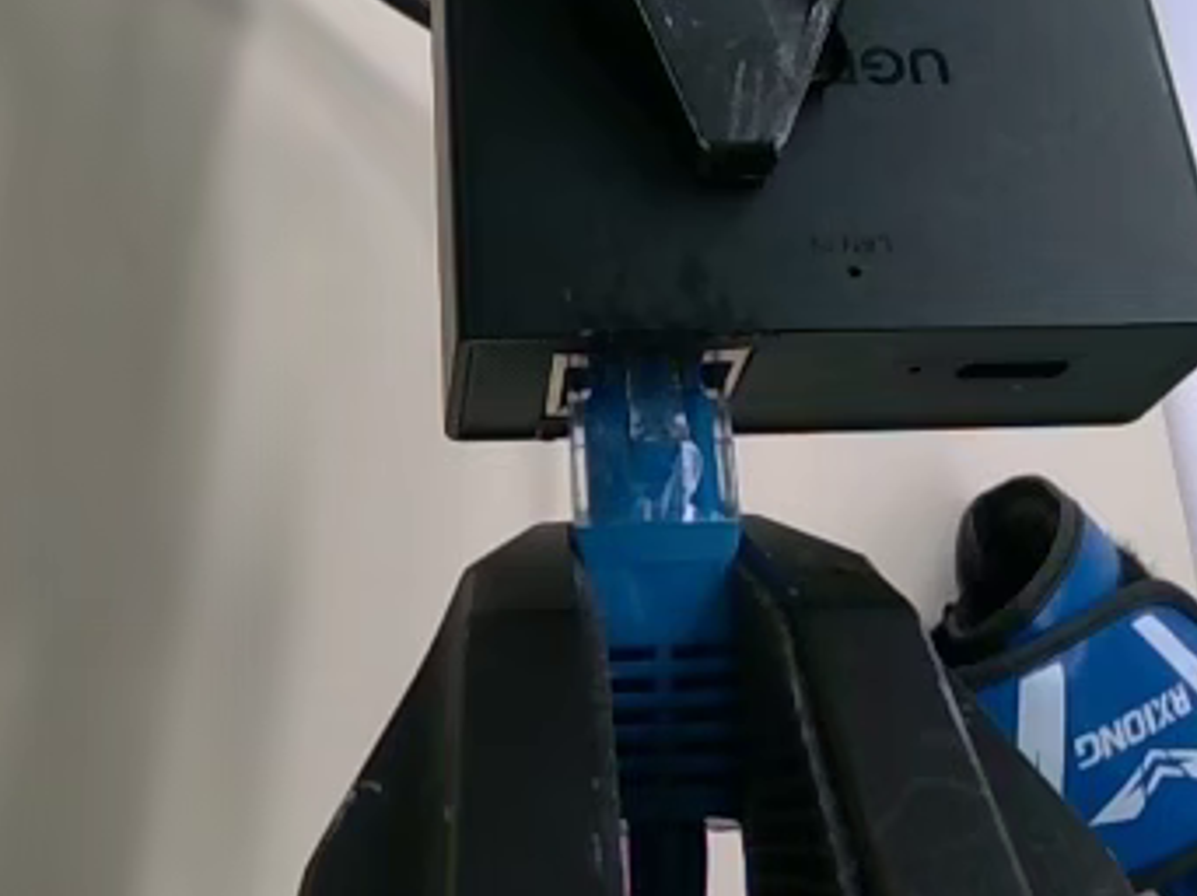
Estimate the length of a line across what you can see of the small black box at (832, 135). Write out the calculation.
Physical span ≈ 5.6 cm
Edges: (444, 142), (1186, 130)
Apparent span = √((1186 - 444)² + (142 - 130)²) = 742 px
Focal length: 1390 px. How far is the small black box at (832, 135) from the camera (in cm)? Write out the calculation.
Depth = focal length · physical span / apparent span = 1390 · 5.6 / 742 = 10.5 cm
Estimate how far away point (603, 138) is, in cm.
10.0
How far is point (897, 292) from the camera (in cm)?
9.7
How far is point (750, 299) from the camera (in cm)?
9.6
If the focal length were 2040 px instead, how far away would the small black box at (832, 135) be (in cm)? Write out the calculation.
Depth = focal length · physical span / apparent span = 2040 · 5.6 / 742 = 15.4 cm
